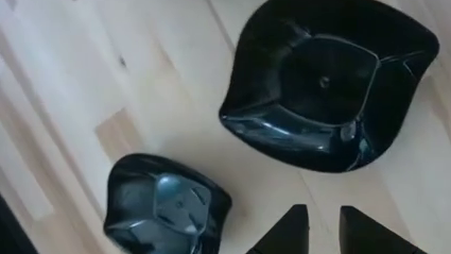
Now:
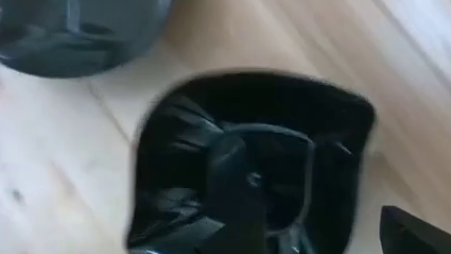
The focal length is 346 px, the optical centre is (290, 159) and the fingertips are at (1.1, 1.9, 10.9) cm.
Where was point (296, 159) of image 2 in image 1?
[363, 70]
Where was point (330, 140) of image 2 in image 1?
[395, 60]
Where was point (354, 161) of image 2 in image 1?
[414, 81]
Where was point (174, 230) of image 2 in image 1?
[257, 110]
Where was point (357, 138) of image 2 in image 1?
[419, 63]
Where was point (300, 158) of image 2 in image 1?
[367, 70]
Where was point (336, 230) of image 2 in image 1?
[387, 130]
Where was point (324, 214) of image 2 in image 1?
[382, 116]
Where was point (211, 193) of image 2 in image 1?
[289, 87]
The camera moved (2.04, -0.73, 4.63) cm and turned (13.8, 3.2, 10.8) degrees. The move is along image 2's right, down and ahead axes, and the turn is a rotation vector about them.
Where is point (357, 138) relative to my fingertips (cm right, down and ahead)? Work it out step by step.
In image 1: (419, 63)
Lens distortion: small
Without the rotation = (419, 63) rotated by (-13.8, -3.2, -10.8) degrees = (381, 130)
Disparity in x = 381 - 357 = 24 px
Pixels from centre = 381 - 290 = 91 px
Depth = (focal length * move right - pixels from centre * move ahead) / disparity = (346 * 2.04 - 91 * 4.63) / 24 = (705.84 - 421.33) / 24 = 284.51 / 24 = 11.9 cm
Right of the camera = (x - centre x) * depth / focal length = (357 - 290) * 11.9 / 346 = 2.3 cm
Down from the camera = (y - centre y) * depth / focal length = (138 - 159) * 11.9 / 346 = -0.7 cm
From the fingertips = (right, down, depth) - fingertips = (2.3, -0.7, 11.9) - (1.1, 1.9, 10.9) = (1.2, -2.6, 1.0) cm
Between the fingers? no
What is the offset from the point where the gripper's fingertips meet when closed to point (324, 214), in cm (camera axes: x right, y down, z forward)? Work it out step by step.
In image 1: (382, 116)
Lens distortion: small
Without the rotation = (382, 116) rotated by (-13.8, -3.2, -10.8) degrees = (359, 185)
Disparity in x = 359 - 324 = 35 px
Pixels from centre = 359 - 290 = 69 px
Depth = (focal length * move right - pixels from centre * move ahead) / disparity = (346 * 2.04 - 69 * 4.63) / 35 = (705.84 - 319.47) / 35 = 386.37 / 35 = 11.0 cm
Right of the camera = (x - centre x) * depth / focal length = (324 - 290) * 11.0 / 346 = 1.1 cm
Down from the camera = (y - centre y) * depth / focal length = (214 - 159) * 11.0 / 346 = 1.7 cm
From the fingertips = (right, down, depth) - fingertips = (1.1, 1.7, 11.0) - (1.1, 1.9, 10.9) = (0.0, -0.2, 0.1) cm
Between the fingers? yes
